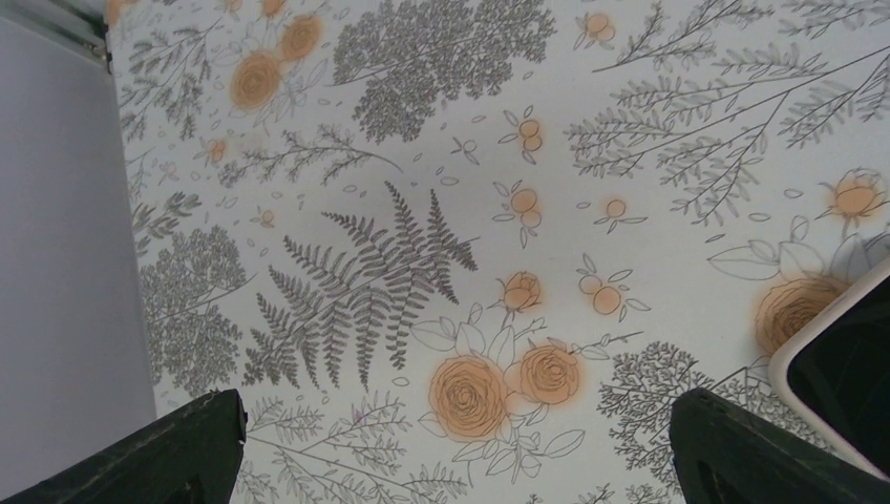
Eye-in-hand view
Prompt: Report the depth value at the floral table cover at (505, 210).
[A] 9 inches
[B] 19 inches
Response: [A]

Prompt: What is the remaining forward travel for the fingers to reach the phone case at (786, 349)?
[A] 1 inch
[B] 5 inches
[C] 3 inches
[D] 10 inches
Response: [C]

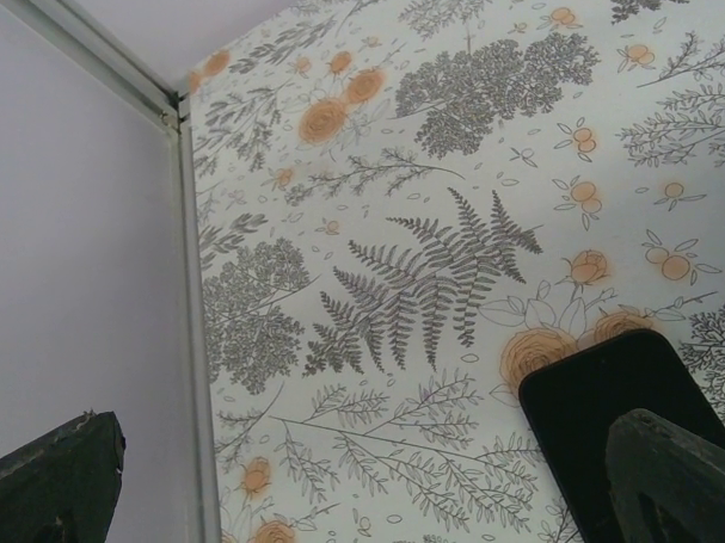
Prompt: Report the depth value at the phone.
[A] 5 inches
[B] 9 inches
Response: [B]

